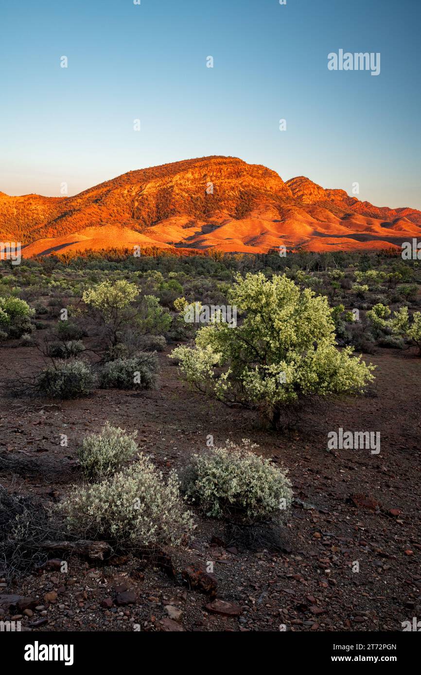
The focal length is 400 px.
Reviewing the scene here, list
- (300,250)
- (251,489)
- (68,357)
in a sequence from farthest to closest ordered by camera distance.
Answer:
(300,250), (68,357), (251,489)

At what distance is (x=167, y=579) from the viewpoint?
11.4ft

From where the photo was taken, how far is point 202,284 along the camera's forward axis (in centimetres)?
3244

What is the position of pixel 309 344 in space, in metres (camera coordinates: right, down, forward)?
(1.89, 0.13, 7.67)

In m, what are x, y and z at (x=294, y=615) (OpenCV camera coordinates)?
(0.68, 2.25, 3.25)

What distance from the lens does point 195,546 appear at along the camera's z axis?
13.3ft

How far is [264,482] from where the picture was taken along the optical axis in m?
4.76

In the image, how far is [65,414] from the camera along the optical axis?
26.4ft

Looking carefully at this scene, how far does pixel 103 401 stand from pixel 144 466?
4715 millimetres

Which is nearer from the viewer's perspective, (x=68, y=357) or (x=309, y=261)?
(x=68, y=357)

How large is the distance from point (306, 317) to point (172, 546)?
4.87m

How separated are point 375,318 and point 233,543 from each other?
57.6ft

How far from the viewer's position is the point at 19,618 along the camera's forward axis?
2801 mm

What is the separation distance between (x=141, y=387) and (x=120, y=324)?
4.85 meters

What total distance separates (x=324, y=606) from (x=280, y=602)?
0.37 metres

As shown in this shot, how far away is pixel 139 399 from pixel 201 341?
2640 mm

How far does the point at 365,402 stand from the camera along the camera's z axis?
10.1m

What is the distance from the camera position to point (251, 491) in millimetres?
4797

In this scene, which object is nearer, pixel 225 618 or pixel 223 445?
pixel 225 618

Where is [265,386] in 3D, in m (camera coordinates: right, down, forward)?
(0.99, 0.88, 7.27)

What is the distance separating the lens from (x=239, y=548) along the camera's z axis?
4148 millimetres
